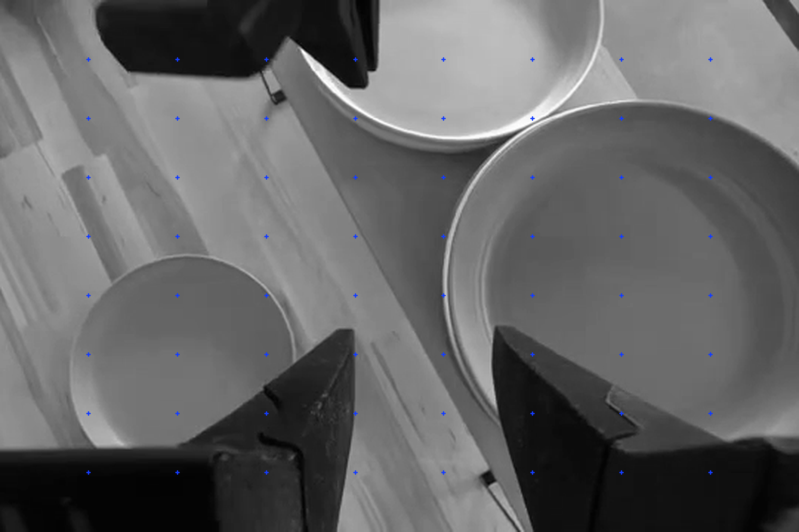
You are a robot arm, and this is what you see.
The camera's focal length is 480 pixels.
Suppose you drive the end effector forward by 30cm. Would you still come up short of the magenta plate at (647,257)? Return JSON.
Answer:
{"estimate": false}
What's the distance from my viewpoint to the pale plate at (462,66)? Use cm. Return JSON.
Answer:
{"estimate_cm": 30.4}
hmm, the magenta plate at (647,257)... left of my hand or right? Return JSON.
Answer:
{"estimate": "right"}
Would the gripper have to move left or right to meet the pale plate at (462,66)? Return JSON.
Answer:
{"estimate": "right"}
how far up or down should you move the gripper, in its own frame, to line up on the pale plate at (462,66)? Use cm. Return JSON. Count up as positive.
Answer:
{"up_cm": 6.9}
